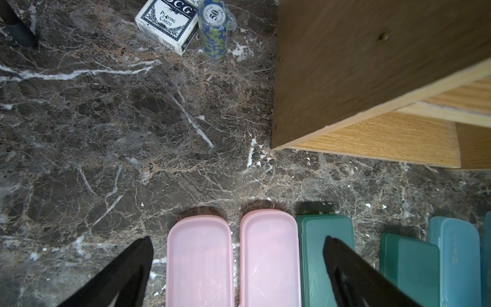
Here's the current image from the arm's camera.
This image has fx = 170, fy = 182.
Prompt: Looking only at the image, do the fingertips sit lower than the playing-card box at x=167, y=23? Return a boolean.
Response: true

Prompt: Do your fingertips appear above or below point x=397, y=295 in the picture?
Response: above

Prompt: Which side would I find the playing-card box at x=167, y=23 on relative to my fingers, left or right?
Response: left

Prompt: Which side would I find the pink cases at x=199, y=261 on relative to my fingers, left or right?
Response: left

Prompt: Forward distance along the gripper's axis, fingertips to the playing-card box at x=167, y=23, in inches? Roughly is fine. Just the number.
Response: 9

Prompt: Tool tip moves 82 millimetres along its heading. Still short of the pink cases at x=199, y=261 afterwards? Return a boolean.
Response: false

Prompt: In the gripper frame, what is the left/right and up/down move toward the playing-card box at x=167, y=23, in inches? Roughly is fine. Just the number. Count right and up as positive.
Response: -4, 5

